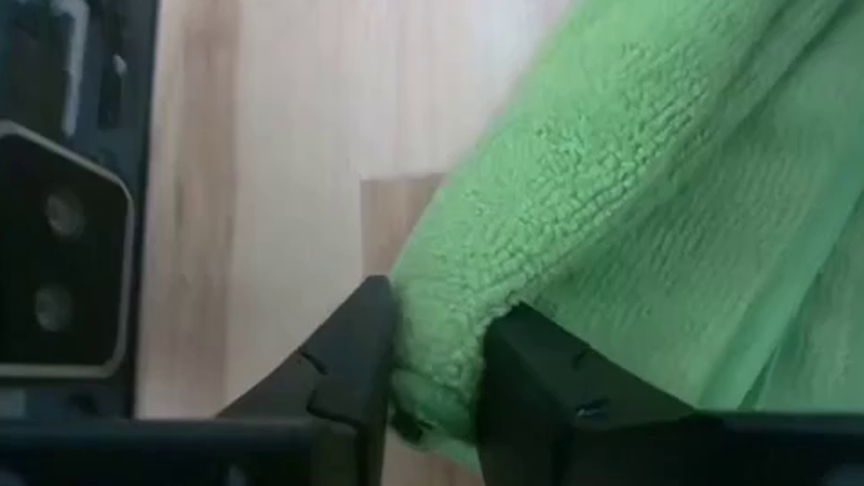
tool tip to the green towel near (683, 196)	5.8 cm
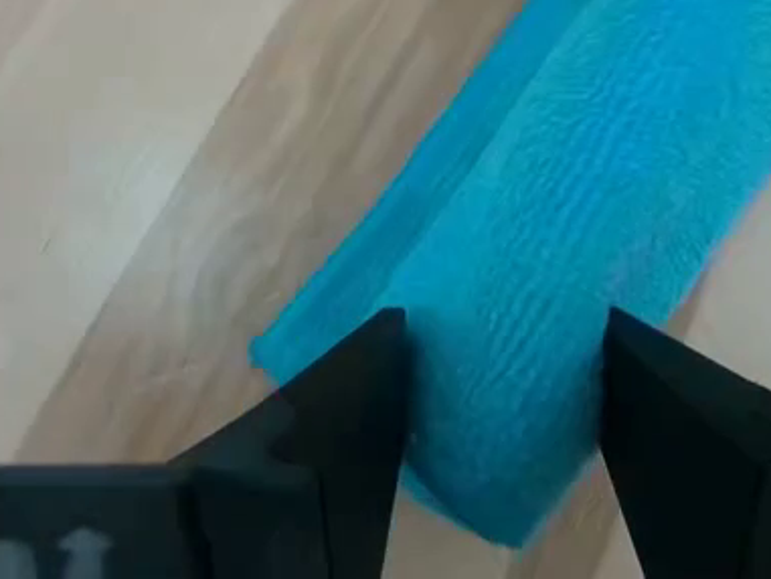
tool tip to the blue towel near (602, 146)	3.7 cm
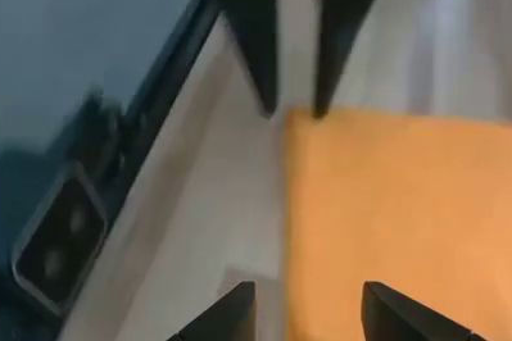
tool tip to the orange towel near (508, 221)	16.2 cm
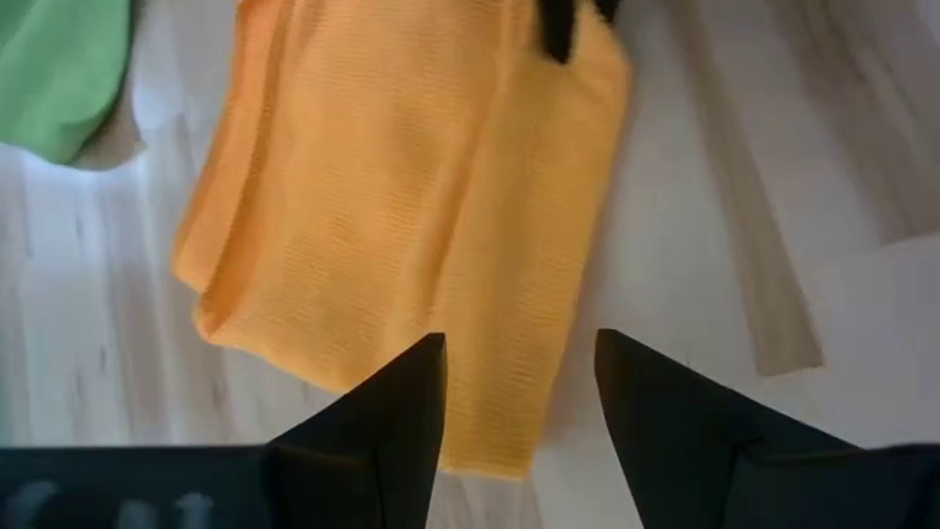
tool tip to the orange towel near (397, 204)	7.7 cm
